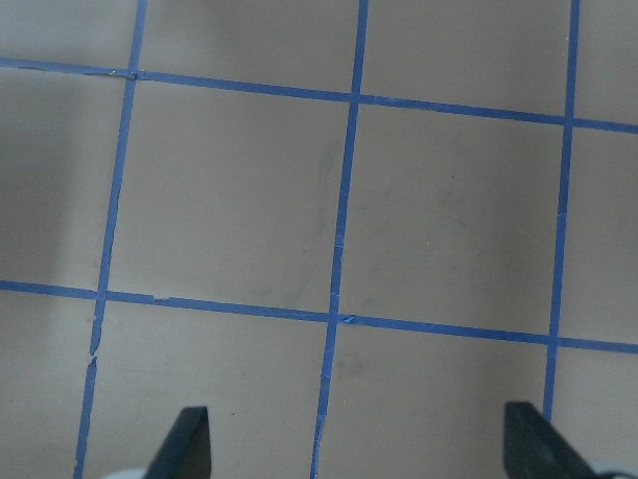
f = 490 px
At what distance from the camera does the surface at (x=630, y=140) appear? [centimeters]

52.7

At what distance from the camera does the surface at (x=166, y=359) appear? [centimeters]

50.3

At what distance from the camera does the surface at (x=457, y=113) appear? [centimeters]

52.3

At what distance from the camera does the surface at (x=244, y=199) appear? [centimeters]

51.3

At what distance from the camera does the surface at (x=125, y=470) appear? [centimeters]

49.6

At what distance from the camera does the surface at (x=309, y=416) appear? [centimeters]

50.5

